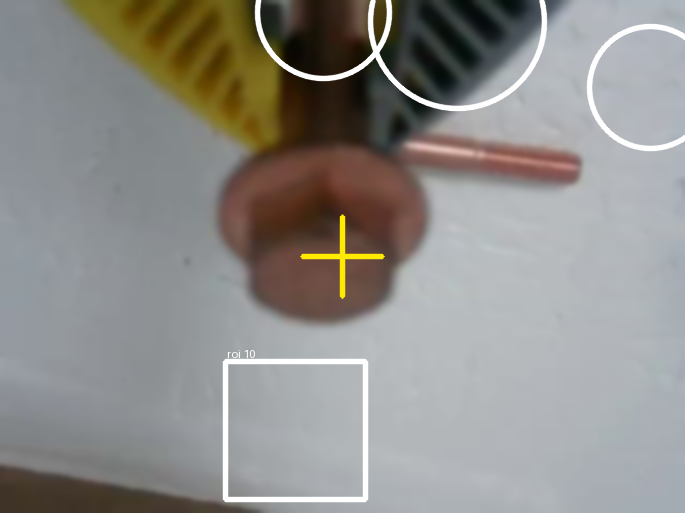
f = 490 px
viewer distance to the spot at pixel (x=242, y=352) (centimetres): 18.9
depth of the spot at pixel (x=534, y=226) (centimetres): 18.7
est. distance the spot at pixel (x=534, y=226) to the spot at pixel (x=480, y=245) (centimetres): 2.2
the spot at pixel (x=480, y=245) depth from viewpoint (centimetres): 18.7
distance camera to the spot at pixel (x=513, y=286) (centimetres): 19.2
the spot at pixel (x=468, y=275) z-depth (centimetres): 18.9
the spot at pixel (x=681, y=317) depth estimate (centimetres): 20.0
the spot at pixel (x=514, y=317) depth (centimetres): 19.4
